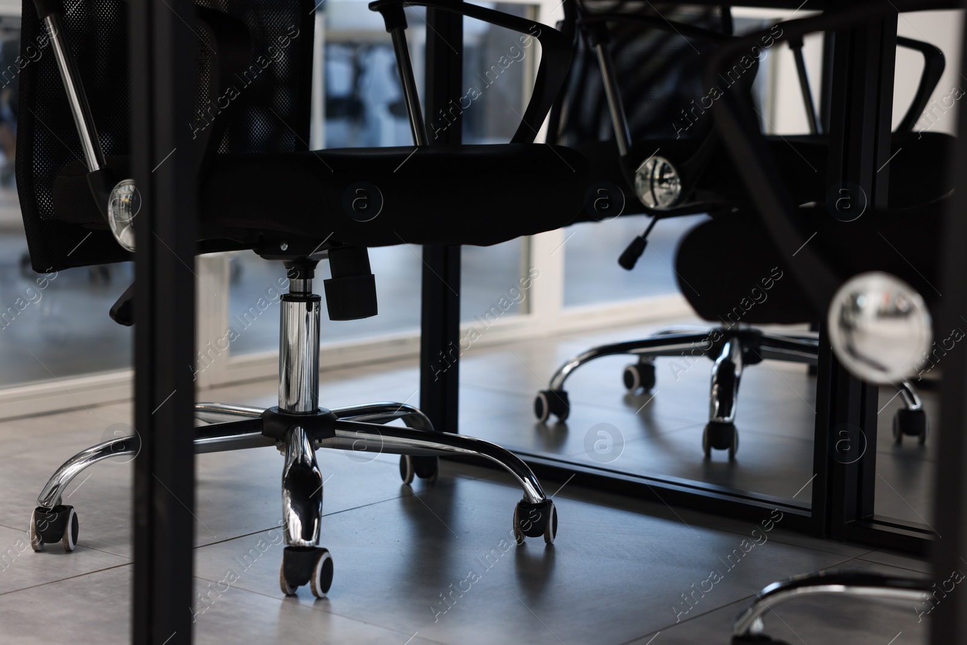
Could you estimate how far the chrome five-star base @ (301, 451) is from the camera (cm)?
164 cm.

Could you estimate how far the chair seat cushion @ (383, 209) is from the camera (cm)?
151 cm.

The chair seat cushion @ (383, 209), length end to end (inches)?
20 in.

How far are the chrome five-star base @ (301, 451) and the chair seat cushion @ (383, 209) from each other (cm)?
28 cm.

